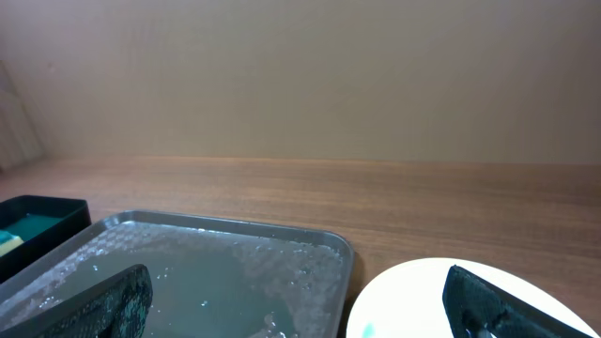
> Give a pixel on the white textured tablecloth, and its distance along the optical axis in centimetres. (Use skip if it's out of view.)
skip
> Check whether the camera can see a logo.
no
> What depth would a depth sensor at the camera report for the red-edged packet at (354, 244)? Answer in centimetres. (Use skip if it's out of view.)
skip
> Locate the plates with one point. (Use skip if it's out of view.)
(423, 300)
